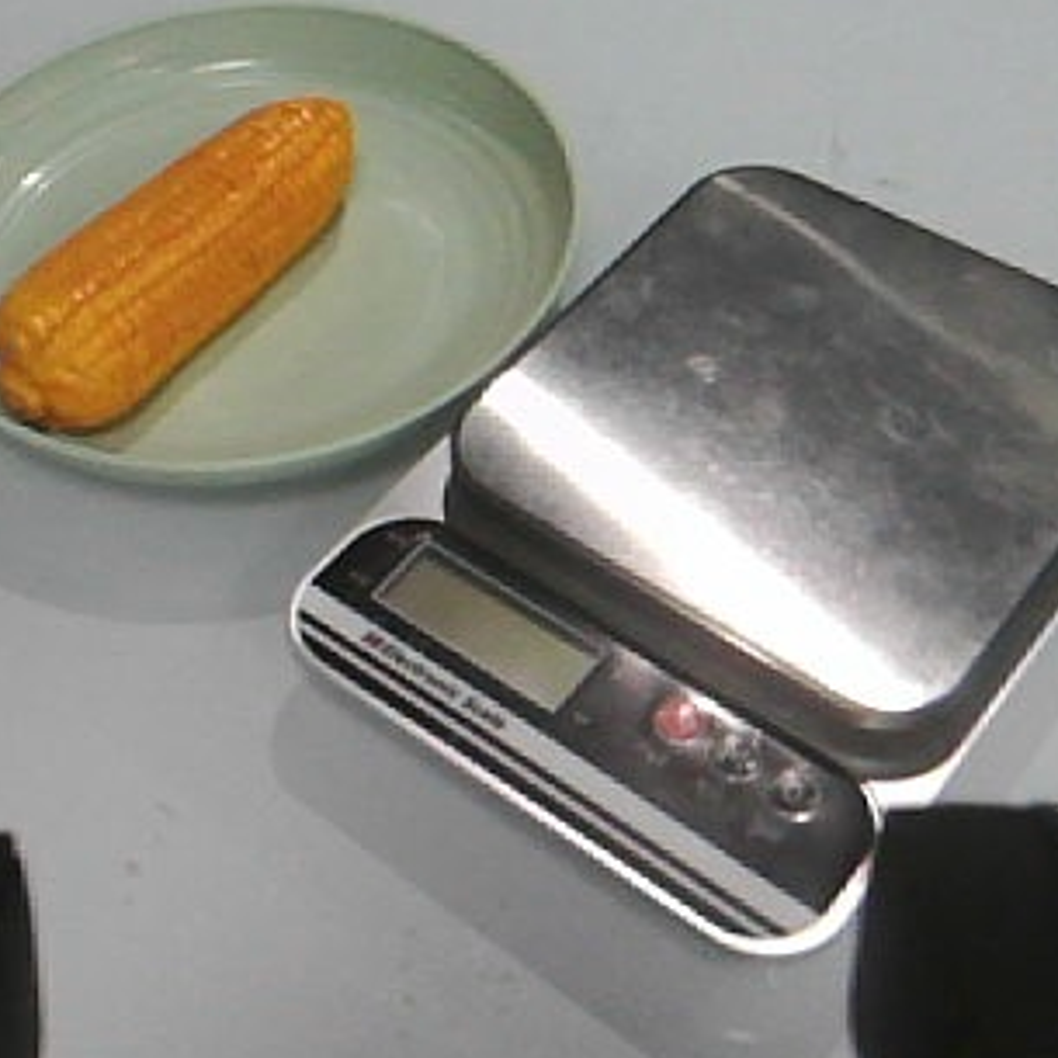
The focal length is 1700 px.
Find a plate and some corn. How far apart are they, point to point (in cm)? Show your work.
Plate: pixel (442, 258), depth ≈ 50.0 cm
Corn: pixel (119, 306), depth ≈ 44.5 cm
Offset in the image plane ≈ 8.8 cm
Depth offset = 50.0 - 44.5 = 5.5 cm
Total distance = sqrt(offset in the image plane^2 + depth offset^2) = sqrt(8.8^2 + 5.5^2) = 10.4 cm
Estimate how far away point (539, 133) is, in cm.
50.6
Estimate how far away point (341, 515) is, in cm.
45.0
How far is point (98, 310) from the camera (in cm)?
44.2
